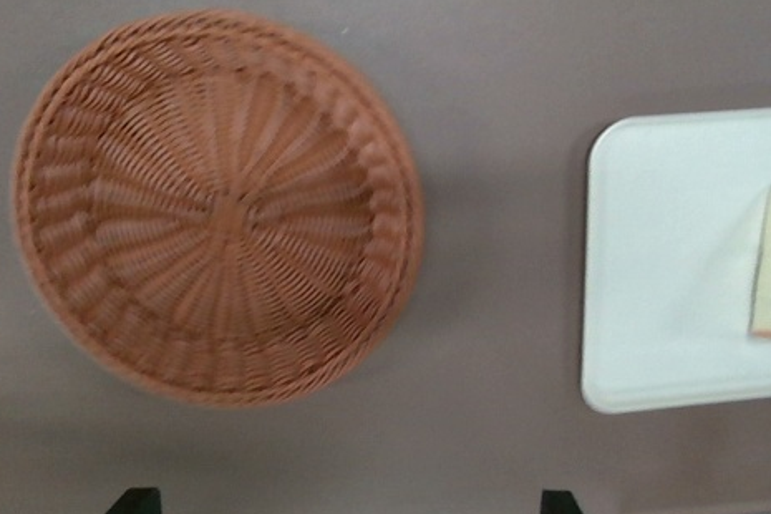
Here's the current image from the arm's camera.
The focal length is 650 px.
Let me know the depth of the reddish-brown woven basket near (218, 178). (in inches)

about 19.3 in

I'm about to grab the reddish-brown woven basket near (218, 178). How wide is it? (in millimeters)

about 286 mm

